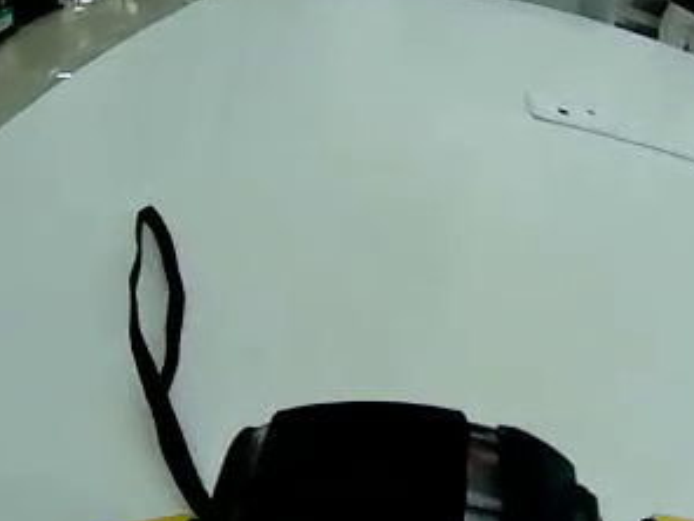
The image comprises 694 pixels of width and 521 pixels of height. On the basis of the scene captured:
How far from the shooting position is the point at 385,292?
8.53 inches

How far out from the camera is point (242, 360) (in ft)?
0.612

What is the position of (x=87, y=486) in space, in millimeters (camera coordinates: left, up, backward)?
(94, -74, -143)

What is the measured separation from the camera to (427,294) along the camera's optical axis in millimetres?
217

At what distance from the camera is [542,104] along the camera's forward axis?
400 millimetres

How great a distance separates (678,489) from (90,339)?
0.245 m

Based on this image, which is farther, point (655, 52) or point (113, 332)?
point (655, 52)

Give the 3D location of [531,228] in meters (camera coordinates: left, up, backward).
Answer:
(-0.100, 0.018, -0.257)

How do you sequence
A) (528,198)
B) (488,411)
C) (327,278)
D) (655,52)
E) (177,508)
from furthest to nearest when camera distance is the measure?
1. (655,52)
2. (528,198)
3. (327,278)
4. (488,411)
5. (177,508)

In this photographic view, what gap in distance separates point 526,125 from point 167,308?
296 millimetres

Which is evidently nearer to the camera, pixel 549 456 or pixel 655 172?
pixel 549 456

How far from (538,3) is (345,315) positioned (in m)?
0.926

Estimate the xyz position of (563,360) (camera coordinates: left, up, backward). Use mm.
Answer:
(-90, -41, -190)

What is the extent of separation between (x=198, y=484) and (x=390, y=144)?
242 millimetres

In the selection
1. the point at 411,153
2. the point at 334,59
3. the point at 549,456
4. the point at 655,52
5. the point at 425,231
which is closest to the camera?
the point at 549,456

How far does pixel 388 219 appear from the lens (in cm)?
25.7

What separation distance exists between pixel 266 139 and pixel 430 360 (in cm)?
19.5

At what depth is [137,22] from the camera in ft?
10.484

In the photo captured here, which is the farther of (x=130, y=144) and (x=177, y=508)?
(x=130, y=144)

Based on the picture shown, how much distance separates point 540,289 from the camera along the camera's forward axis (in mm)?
221

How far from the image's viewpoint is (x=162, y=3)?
3488 mm

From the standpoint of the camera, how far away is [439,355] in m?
0.191

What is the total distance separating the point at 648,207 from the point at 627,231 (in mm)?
43
